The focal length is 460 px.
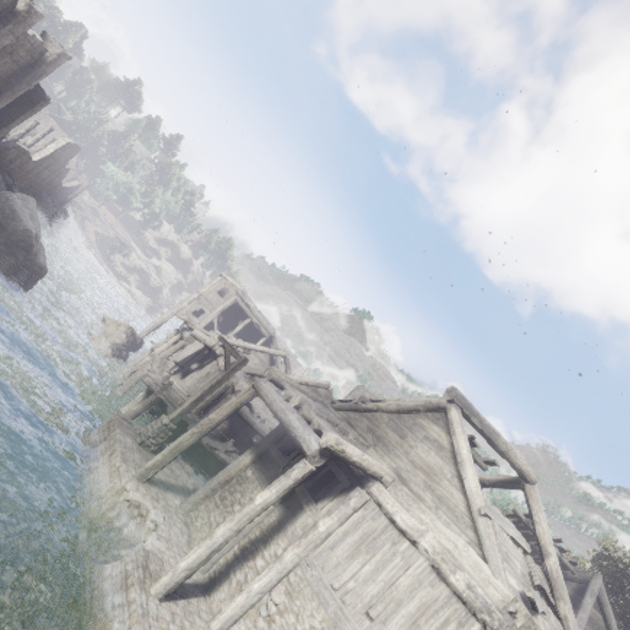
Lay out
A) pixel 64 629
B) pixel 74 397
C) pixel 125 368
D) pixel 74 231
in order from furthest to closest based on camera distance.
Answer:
pixel 74 231 > pixel 125 368 > pixel 74 397 > pixel 64 629

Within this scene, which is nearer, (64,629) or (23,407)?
(64,629)

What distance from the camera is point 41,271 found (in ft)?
91.4

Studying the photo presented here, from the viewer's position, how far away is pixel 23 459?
13002mm

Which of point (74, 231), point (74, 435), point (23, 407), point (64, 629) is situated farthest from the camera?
point (74, 231)

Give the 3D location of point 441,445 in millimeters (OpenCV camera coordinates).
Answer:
(3299, 3428, 11467)

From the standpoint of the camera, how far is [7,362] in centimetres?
1764

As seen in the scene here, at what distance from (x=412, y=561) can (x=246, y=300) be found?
3478 cm

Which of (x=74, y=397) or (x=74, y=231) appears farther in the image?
(x=74, y=231)

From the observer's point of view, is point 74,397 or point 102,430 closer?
point 102,430

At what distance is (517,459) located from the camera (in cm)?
1323

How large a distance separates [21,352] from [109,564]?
11982mm

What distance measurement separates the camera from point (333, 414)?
1486cm

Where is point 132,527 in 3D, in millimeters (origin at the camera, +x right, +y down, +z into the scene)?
(-5233, 6225, 13152)

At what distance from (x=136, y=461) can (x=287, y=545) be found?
620 centimetres

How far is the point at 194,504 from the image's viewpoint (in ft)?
49.2

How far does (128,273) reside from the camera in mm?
83880

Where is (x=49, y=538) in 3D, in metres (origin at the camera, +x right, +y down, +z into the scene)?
(-6.28, 5.38, 10.97)

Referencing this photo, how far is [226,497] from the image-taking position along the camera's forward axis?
579 inches

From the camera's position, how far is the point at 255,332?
4541cm

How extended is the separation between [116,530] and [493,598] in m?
10.3

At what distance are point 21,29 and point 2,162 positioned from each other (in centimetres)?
1698

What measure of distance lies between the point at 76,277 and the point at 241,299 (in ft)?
49.4
